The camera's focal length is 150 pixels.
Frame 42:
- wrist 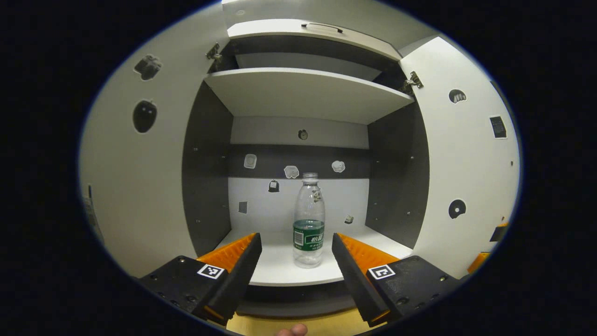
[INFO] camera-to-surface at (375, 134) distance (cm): 46.1
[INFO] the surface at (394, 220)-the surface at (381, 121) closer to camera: surface at (394, 220)
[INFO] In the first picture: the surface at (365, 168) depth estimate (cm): 49.6
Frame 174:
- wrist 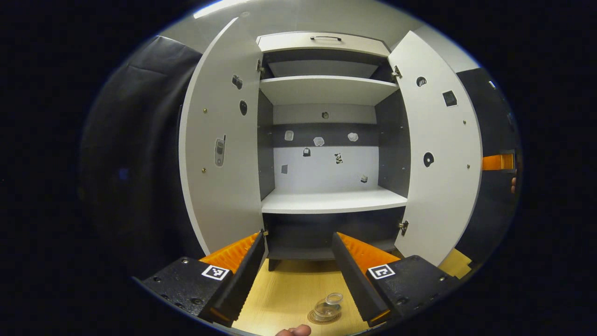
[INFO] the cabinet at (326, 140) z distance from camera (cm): 63.5
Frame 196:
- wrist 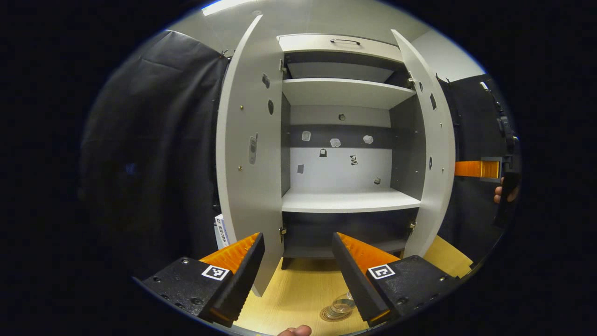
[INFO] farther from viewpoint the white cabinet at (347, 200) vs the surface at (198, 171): surface at (198, 171)
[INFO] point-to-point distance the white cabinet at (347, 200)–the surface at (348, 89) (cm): 44.5
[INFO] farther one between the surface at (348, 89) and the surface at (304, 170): surface at (304, 170)
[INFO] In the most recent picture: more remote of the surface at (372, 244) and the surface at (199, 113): surface at (199, 113)
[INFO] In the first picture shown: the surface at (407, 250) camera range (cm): 24.7
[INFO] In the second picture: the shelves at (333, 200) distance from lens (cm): 46.6
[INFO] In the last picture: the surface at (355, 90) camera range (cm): 43.7
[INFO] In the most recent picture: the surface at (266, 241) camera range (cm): 27.6
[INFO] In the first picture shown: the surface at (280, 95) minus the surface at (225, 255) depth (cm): 22.8
